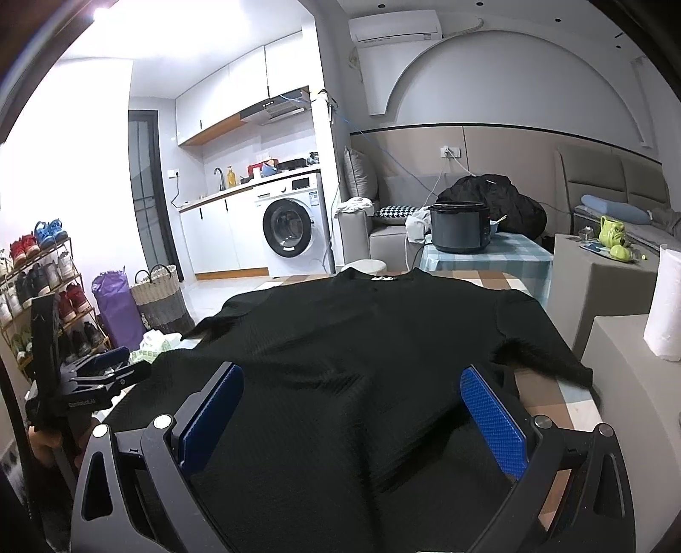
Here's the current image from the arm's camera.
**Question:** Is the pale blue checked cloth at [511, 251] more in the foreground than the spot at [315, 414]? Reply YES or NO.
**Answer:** NO

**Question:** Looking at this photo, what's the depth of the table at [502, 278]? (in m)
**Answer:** The depth of the table at [502, 278] is 0.55 m.

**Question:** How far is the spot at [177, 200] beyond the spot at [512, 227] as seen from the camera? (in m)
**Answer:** From the viewpoint, the spot at [177, 200] is farther than the spot at [512, 227] by approximately 1.29 m.

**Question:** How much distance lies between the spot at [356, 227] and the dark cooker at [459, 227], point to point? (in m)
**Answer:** The 3D distance between the spot at [356, 227] and the dark cooker at [459, 227] comes to 1.00 m.

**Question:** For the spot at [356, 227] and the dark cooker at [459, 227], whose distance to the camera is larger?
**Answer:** From the camera's viewpoint, the farther of the spot at [356, 227] and the dark cooker at [459, 227] is the spot at [356, 227].

